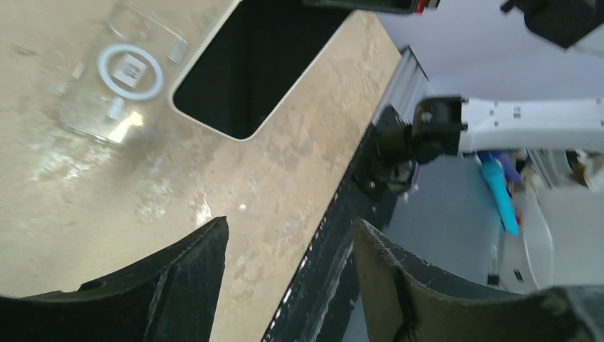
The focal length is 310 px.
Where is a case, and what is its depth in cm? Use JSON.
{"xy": [121, 71], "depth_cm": 29.7}
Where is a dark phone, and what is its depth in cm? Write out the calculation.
Pixel: (263, 64)
Edges: (222, 26), (294, 83)
Size in pixels = sqrt((294 - 222)**2 + (83 - 26)**2) = 92 px
True size ~ 5.9 cm
Distance = focal length * true size / size in pixels = 310 * 5.9 / 92 = 19.9 cm
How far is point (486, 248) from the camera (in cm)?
77.4
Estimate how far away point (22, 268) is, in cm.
22.8
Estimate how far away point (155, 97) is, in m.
0.32
